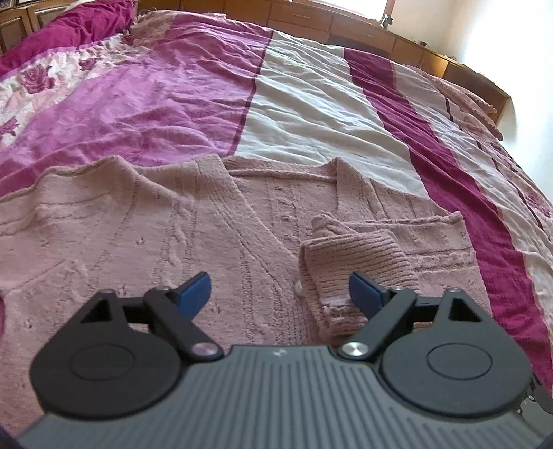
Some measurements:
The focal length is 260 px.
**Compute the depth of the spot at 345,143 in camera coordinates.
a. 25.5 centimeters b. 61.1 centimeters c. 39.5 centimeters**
c

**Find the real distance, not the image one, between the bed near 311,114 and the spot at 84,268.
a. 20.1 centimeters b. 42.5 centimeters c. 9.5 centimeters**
b

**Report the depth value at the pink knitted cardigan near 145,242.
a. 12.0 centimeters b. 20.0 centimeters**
b

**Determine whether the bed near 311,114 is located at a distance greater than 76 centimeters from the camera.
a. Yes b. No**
b

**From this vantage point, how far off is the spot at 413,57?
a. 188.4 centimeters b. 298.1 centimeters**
a

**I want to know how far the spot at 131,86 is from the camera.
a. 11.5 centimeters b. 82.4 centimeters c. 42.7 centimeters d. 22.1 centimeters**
c

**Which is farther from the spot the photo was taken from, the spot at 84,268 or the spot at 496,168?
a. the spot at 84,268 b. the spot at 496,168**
b

